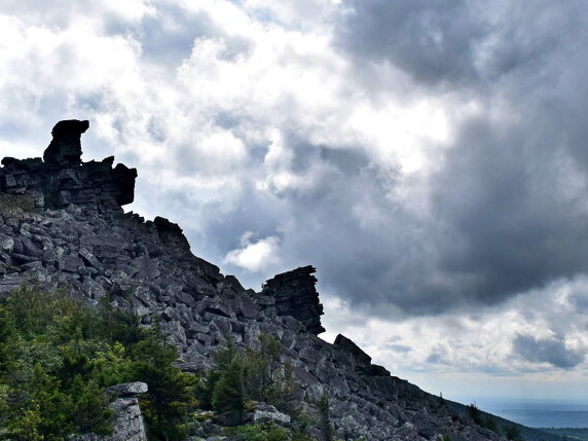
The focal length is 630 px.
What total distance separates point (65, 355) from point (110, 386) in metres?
3.76

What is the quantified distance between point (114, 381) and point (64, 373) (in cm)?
428

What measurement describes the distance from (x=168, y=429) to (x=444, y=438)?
2360 inches

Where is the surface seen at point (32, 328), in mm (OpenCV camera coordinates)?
(-18961, 7874, 43191)

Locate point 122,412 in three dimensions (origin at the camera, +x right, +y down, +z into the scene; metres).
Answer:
(-7.57, 8.48, 26.76)

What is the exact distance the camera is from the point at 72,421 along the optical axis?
2406 cm

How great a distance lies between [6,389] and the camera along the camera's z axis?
22.5 metres

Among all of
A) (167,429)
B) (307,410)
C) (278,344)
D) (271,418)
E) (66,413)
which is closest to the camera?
(66,413)

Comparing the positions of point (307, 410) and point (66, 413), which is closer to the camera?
point (66, 413)

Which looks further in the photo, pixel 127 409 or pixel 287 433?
pixel 287 433

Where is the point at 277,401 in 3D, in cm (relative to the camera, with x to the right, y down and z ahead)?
(-154, 1414, 4911)

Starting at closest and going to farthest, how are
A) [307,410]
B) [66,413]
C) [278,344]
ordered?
[66,413], [307,410], [278,344]

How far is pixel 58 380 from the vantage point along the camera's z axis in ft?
83.8

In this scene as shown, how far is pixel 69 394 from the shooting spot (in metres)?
24.4

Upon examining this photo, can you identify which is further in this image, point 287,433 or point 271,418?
point 271,418

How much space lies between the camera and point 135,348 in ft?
125

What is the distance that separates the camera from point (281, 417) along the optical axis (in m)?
41.8

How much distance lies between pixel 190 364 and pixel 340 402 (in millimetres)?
27083

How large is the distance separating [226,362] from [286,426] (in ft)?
47.8

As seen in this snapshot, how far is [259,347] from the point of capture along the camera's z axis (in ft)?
247

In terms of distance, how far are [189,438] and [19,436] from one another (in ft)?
38.3

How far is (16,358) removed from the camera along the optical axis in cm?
3020

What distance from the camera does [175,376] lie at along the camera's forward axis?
107ft
